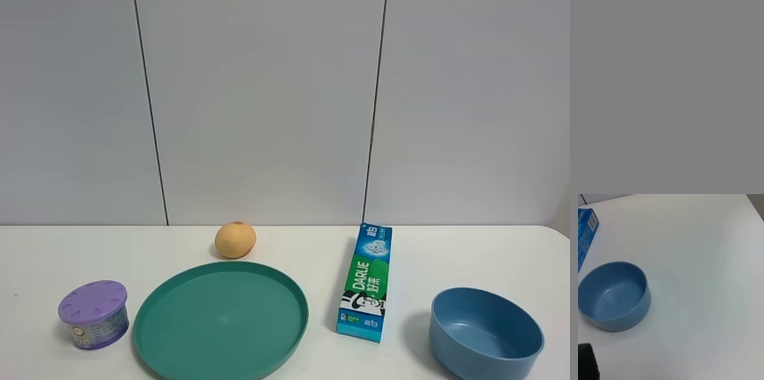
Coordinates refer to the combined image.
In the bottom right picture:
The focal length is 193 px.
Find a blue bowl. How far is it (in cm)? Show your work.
Position in the image: (612, 295)
Edges: (591, 271), (641, 321)
Apparent size = sqrt((641 - 591)^2 + (321 - 271)^2) = 71 px
Real size: about 13.1 cm
Depth = focal length * real size / apparent size = 193 * 13.1 / 71 = 35.6 cm
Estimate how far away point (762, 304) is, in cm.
37.9
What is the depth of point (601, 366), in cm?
32.3
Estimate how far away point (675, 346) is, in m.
0.34
